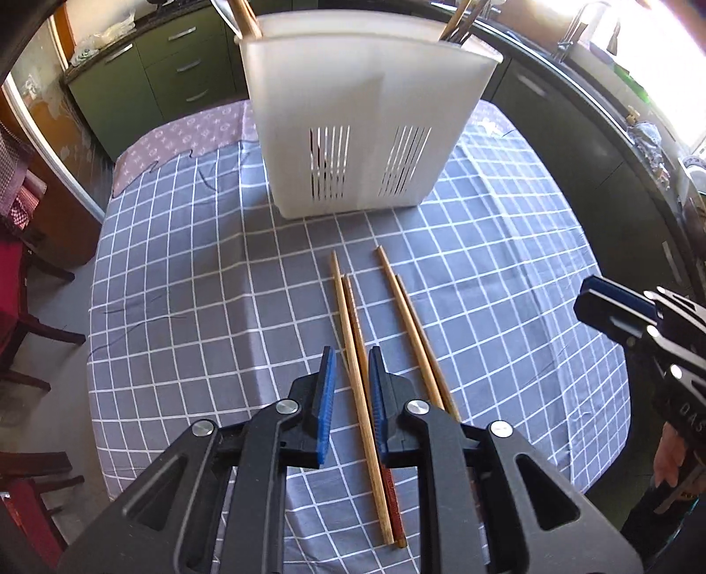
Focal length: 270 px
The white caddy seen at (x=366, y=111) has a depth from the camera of 12.9 centimeters.
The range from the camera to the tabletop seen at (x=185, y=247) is 20.9 centimeters.
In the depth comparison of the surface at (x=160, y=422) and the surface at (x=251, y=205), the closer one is the surface at (x=160, y=422).
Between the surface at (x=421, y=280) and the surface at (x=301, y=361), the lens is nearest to the surface at (x=301, y=361).
